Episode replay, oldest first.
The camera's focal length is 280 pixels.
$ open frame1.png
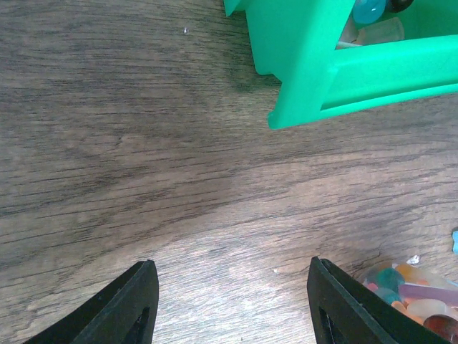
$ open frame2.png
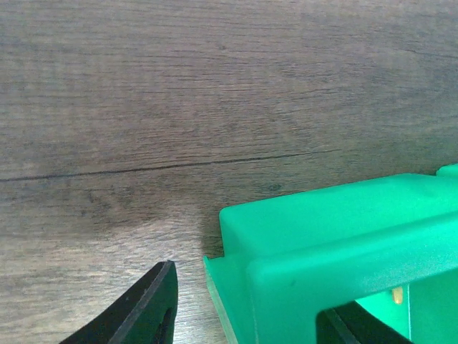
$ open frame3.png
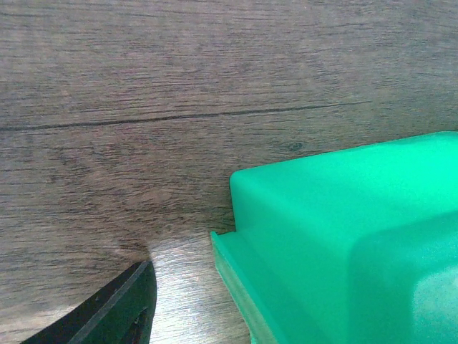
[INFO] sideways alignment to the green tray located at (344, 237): right by 20 millimeters
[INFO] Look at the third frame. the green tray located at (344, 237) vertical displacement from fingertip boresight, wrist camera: up by 40 millimeters
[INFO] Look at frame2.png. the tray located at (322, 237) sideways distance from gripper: right by 25 millimeters
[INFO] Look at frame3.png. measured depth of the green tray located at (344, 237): 50 millimeters
